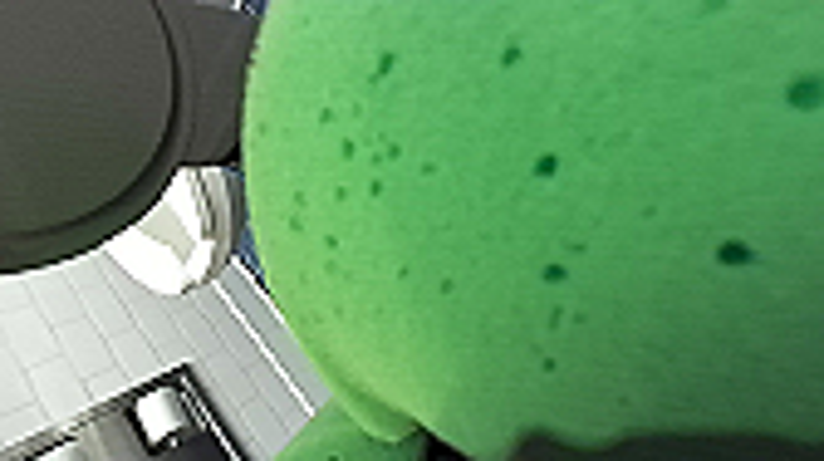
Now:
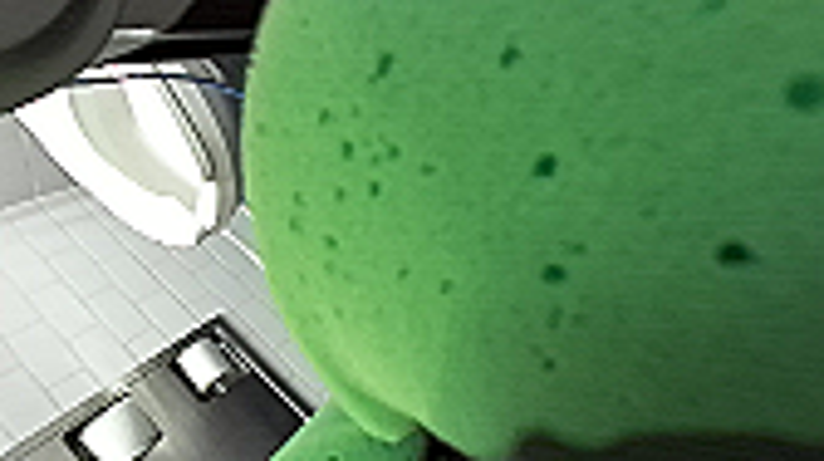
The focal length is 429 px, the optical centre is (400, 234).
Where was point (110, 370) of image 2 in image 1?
[62, 407]
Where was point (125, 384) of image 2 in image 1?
[73, 426]
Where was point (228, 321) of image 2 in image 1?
[194, 371]
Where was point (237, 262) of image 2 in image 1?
[217, 312]
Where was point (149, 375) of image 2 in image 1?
[100, 419]
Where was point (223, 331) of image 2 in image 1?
[188, 380]
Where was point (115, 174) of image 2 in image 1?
hidden
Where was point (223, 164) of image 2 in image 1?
[223, 223]
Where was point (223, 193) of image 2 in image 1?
[219, 246]
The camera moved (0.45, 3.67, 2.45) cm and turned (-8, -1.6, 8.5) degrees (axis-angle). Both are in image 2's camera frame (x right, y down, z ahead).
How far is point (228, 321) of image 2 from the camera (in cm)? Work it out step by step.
In image 1: (194, 371)
Lens distortion: small
Corrected for the turn = (194, 371) rotated by (8, 1.6, -8.5) degrees = (233, 333)
Parallax in y = 333 − 321 = 12 px
Pixels from centre = 333 − 234 = 99 px
Depth = (focal length × move down − pixels from centre × move ahead) / parallax = (429 × 3.67 − 99 × 2.45) / 12 = (1574.43 − 242.55) / 12 = 1331.88 / 12 = 111.0 cm
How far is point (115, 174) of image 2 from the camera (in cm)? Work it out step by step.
In image 1: hidden, so can't triangulate
Depth by eye ≈ 79.6 cm
